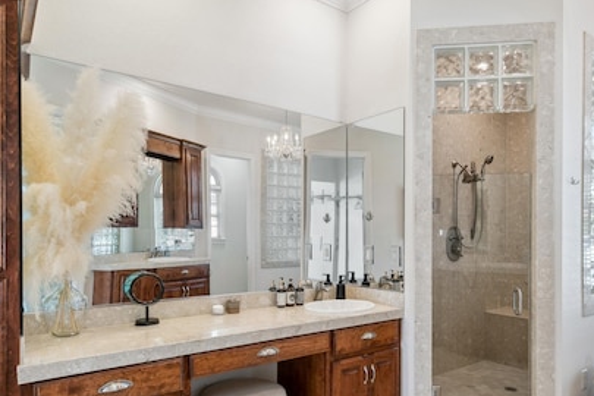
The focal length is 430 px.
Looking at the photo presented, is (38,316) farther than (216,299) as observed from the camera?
No

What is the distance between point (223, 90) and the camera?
2.83 meters

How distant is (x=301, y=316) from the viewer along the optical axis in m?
2.55

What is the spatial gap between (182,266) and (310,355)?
0.92 m

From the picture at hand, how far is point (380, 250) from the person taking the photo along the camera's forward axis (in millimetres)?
3030

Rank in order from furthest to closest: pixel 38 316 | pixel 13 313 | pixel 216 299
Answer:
pixel 216 299
pixel 38 316
pixel 13 313

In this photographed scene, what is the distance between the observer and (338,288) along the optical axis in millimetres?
3107

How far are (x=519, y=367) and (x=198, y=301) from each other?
2.31 meters

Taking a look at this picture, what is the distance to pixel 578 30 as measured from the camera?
9.43 feet

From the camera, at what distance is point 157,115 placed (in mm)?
2558

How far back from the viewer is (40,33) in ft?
7.37

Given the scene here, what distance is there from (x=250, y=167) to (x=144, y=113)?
0.79 metres

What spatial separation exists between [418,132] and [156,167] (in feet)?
5.41

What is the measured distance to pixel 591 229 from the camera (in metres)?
2.92

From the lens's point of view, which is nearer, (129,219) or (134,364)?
(134,364)

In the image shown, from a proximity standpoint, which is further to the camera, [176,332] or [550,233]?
[550,233]

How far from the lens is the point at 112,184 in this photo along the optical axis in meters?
2.07

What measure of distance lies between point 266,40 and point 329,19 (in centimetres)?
62

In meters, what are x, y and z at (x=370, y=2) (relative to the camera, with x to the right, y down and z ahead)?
(0.54, -1.40, 3.24)

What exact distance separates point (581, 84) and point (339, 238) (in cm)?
196

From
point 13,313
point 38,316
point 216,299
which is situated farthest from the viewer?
point 216,299

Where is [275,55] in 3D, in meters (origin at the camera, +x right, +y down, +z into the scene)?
(-0.14, -0.96, 3.07)

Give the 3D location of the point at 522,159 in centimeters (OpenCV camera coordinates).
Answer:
(158, -27, 295)
